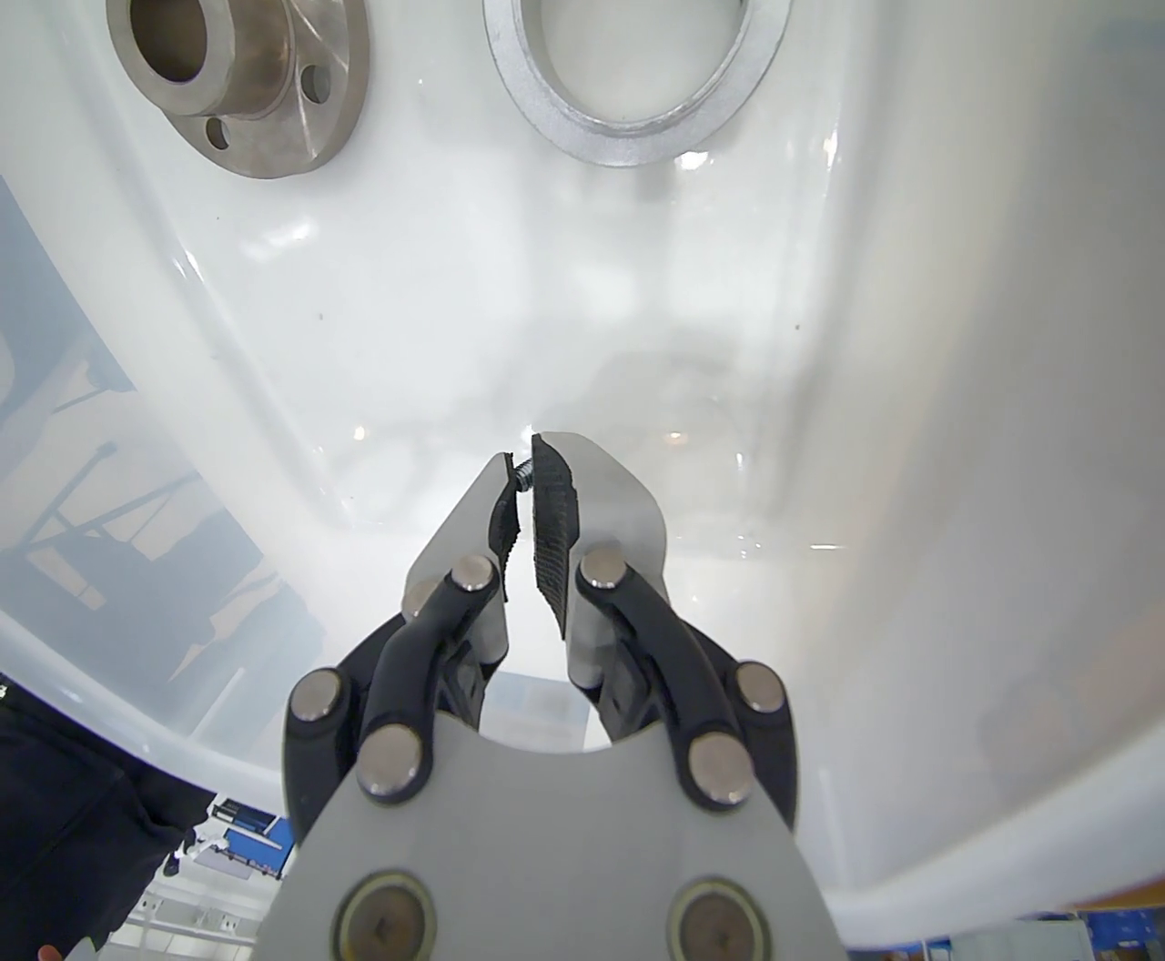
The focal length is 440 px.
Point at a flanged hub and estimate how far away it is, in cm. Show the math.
Position in the image: (271, 136)
Opposite edges: (137, 89), (366, 89)
Size in pixels = 366 − 137 = 229 px
Physical size ≈ 4.3 cm
Distance from the camera = focal length × physical size / size in pixels = 440 × 4.3 / 229 = 8.3 cm
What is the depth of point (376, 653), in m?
0.079
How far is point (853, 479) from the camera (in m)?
0.129
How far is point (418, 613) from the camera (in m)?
0.079
